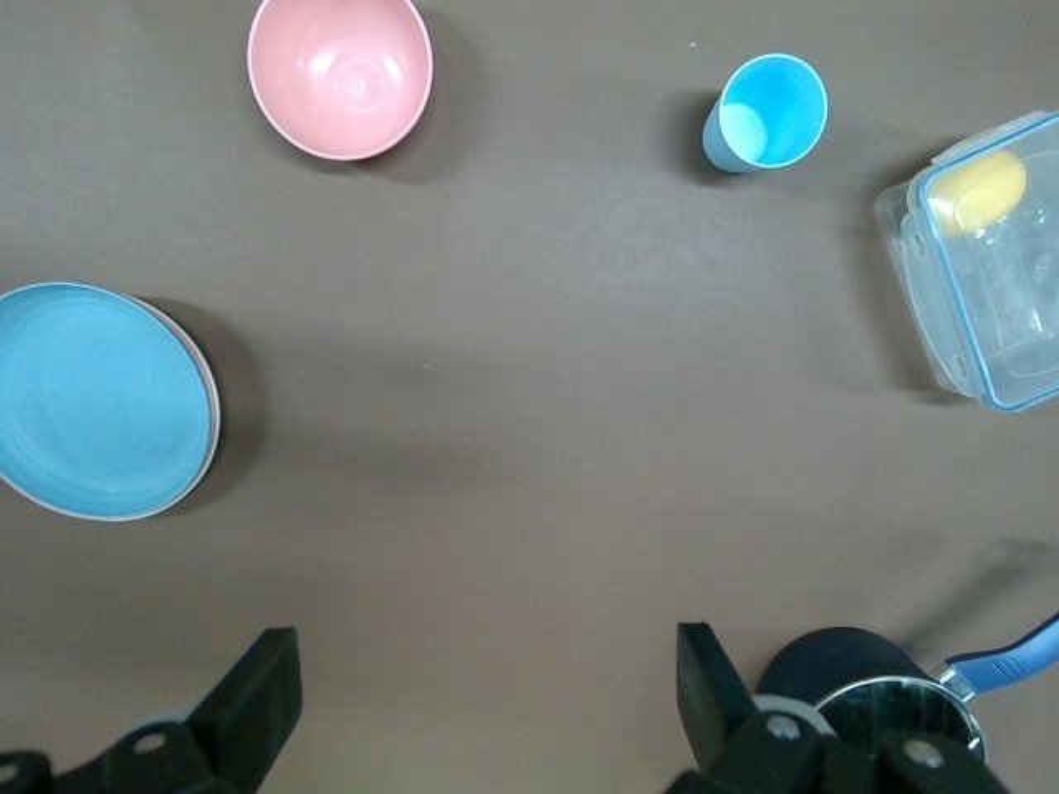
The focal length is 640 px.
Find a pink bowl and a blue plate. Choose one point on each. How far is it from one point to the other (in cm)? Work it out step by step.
Pink bowl: pixel (341, 76), depth ≈ 50.5 cm
Blue plate: pixel (100, 402), depth ≈ 54.0 cm
Offset in the image plane ≈ 33.8 cm
Depth offset = 54.0 - 50.5 = 3.5 cm
Total distance = √(offset in the image plane² + depth offset²) = √(33.8² + 3.5²) = 34.0 cm
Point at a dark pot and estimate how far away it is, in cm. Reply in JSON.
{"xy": [861, 693], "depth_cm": 51.0}
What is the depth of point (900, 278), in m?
0.54
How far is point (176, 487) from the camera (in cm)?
54.5
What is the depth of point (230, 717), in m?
0.11
